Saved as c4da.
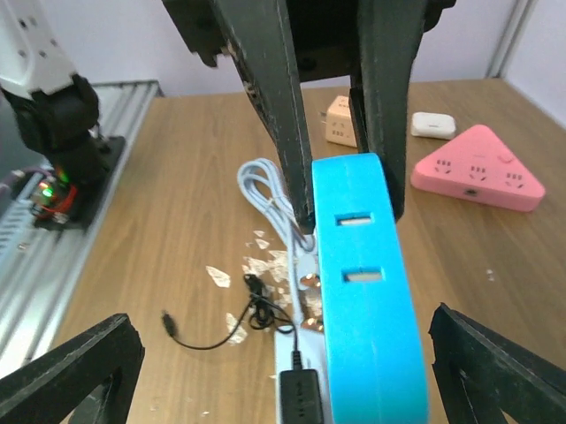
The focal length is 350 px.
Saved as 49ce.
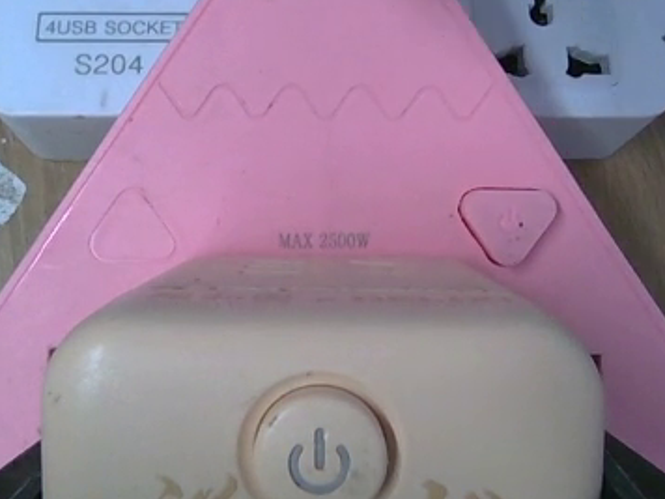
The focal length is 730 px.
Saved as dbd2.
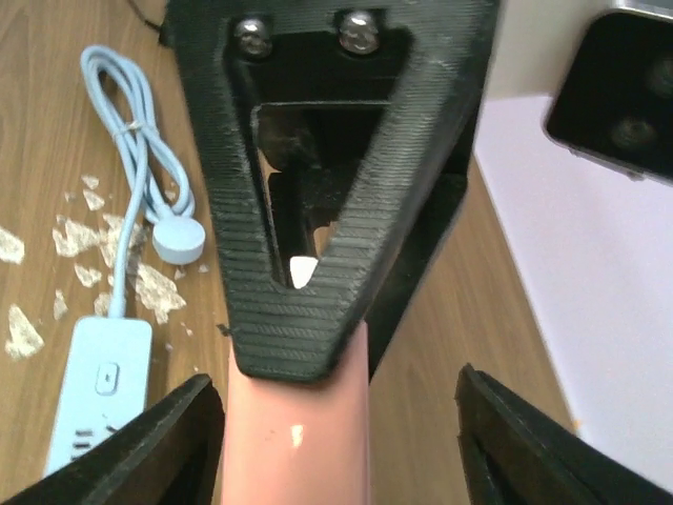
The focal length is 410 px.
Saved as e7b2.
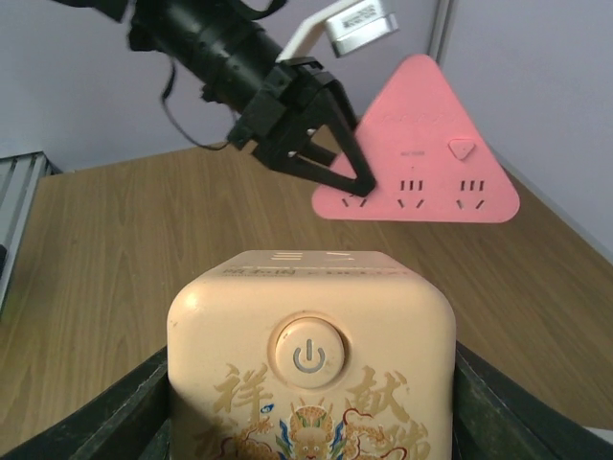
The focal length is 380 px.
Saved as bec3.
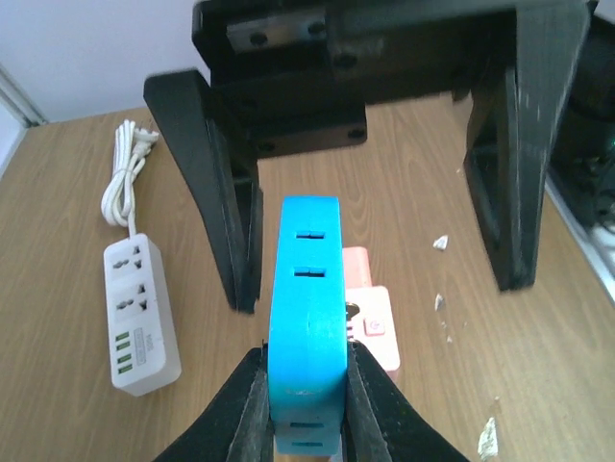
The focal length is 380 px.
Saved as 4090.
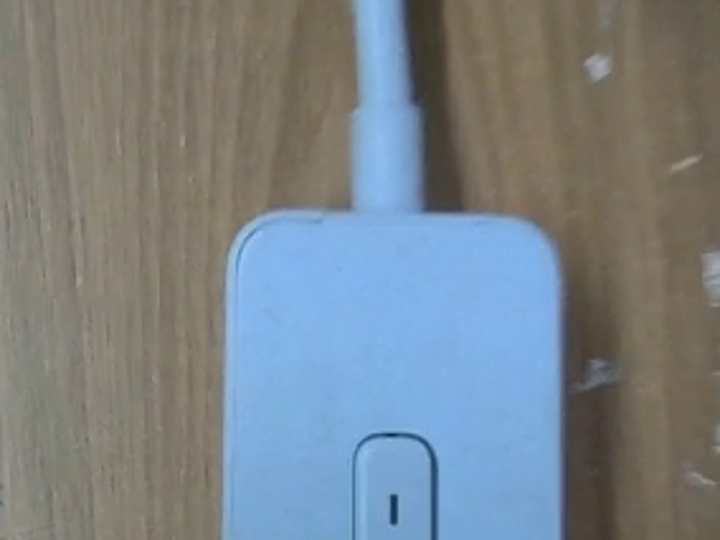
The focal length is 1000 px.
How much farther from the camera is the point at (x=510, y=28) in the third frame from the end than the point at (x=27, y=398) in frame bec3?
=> 188 millimetres
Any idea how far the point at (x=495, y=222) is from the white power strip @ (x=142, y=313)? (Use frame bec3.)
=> 318 millimetres
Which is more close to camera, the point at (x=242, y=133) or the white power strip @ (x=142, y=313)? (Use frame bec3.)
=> the point at (x=242, y=133)
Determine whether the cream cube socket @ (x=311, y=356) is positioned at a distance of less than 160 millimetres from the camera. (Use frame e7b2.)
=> yes
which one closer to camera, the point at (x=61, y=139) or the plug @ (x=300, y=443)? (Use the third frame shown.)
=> the plug @ (x=300, y=443)
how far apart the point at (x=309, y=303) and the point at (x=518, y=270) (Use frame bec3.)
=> 64 millimetres
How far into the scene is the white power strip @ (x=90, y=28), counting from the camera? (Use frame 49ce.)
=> 160 millimetres
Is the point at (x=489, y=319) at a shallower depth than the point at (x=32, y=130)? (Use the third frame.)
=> no
